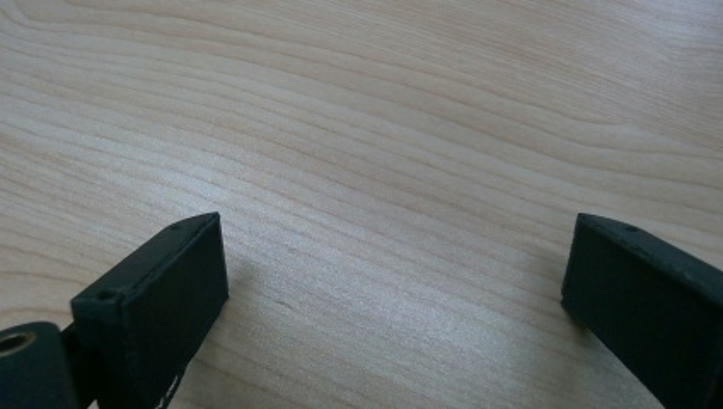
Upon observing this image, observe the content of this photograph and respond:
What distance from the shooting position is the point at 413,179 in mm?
115

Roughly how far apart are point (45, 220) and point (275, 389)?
0.09 metres

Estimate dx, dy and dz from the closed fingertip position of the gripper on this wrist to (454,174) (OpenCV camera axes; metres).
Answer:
(0.020, -0.016, 0.003)

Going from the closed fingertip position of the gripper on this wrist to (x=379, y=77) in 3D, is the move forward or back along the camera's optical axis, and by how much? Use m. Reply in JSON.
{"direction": "forward", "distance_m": 0.022}

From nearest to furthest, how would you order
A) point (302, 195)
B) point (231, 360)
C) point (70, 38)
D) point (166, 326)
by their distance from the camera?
point (166, 326), point (231, 360), point (302, 195), point (70, 38)

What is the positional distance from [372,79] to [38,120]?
11.6cm

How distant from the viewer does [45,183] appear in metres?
0.12

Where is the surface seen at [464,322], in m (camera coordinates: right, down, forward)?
(0.027, 0.031, 0.096)

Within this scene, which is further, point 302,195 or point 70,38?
point 70,38

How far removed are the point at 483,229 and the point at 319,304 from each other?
0.167 ft

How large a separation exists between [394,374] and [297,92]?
0.10 meters

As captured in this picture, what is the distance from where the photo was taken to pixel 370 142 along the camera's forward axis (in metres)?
0.12

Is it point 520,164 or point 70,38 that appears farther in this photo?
point 70,38

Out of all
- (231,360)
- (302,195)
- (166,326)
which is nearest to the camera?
(166,326)

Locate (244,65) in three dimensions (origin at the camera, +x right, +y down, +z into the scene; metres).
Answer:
(-0.043, -0.052, 0.137)

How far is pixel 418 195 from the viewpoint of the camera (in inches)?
4.41

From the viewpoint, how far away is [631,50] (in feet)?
0.46

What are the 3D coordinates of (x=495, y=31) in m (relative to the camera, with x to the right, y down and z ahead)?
(0.053, -0.068, 0.145)

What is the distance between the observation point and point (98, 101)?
0.13 m

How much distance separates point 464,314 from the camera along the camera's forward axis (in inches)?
3.81

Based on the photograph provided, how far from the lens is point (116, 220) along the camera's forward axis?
0.11 meters

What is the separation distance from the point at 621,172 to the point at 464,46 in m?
0.07

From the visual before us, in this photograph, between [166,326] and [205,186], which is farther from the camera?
[205,186]

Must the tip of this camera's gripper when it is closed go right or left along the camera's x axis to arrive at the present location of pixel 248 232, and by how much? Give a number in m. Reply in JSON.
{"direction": "left", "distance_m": 0.041}

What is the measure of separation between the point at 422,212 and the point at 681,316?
0.204 feet

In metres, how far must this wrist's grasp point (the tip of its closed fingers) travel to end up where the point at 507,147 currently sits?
0.05

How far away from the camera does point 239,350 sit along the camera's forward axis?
0.09 meters
